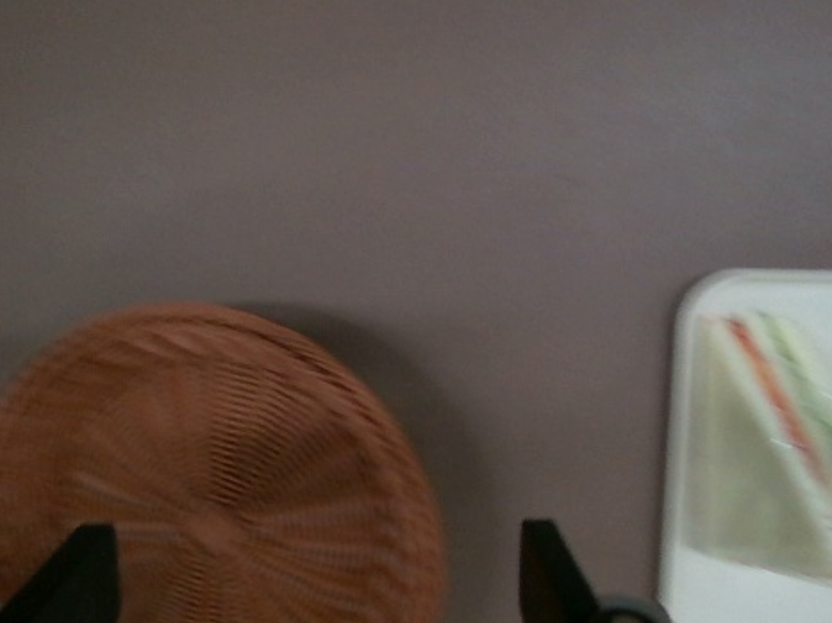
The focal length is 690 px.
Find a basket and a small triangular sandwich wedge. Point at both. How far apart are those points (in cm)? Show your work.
Basket: pixel (265, 491), depth ≈ 43.5 cm
Small triangular sandwich wedge: pixel (784, 504), depth ≈ 40.9 cm
Difference in the image plane ≈ 31.4 cm
Depth difference = 43.5 - 40.9 = 2.6 cm
Distance = sqrt(difference in the image plane^2 + depth difference^2) = sqrt(31.4^2 + 2.6^2) = 31.5 cm
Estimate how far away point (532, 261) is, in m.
0.410
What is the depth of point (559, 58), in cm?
39.4
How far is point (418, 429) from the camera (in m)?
0.431
